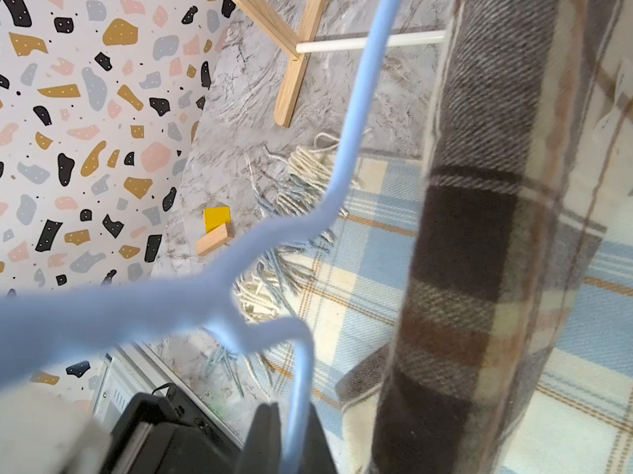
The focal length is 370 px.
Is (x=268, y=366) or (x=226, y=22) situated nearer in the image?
(x=268, y=366)

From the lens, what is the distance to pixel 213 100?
2.183 feet

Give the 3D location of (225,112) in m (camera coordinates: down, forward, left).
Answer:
(-0.211, 0.643, 0.167)

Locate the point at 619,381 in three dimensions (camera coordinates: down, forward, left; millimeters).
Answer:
(105, 319, -237)

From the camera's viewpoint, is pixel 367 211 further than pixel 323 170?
No

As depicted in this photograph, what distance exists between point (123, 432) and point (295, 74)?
50.8cm

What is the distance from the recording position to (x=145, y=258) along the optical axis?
2.425 feet

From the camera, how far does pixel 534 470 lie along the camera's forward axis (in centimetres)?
33.8

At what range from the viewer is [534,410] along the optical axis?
1.128ft

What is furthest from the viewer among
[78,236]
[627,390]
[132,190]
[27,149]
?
[132,190]

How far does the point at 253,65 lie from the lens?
620 mm

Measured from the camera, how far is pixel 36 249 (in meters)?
0.580

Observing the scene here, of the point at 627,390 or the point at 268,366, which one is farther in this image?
the point at 268,366

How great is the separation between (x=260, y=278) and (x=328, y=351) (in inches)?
5.12

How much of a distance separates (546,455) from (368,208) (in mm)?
267

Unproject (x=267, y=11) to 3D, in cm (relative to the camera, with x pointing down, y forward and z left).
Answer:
(-28.1, 47.0, 6.7)

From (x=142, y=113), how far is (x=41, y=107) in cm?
16.0

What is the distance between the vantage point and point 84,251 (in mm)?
639

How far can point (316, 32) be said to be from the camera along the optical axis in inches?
21.68

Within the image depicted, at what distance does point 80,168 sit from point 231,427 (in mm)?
464

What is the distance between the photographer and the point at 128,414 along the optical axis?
14.1 cm

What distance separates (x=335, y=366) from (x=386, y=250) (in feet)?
0.463

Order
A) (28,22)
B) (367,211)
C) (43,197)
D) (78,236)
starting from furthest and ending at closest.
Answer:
(78,236) → (43,197) → (28,22) → (367,211)
